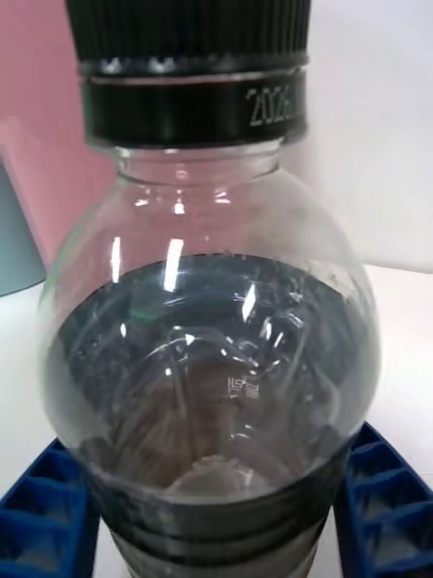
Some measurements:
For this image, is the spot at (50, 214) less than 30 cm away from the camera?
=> yes
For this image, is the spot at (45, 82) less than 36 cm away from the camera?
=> yes
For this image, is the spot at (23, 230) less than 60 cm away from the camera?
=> yes
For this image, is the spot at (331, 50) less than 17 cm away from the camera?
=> no
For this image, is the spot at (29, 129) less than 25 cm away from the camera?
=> yes
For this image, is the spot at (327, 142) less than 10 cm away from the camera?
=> no
